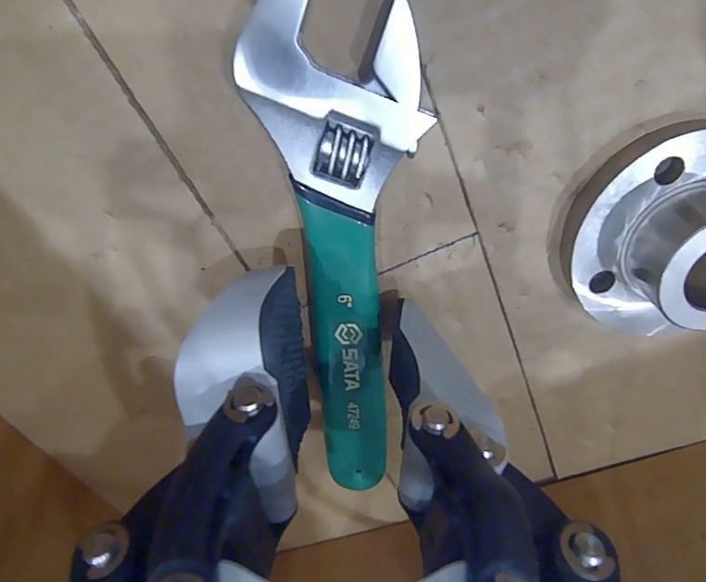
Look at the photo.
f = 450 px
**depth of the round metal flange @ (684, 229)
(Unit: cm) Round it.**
10

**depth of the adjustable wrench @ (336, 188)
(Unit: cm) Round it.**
11

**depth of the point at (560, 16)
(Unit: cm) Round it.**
9

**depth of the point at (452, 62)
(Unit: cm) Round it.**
10

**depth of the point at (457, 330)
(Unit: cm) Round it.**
13

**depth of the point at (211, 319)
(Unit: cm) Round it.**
10

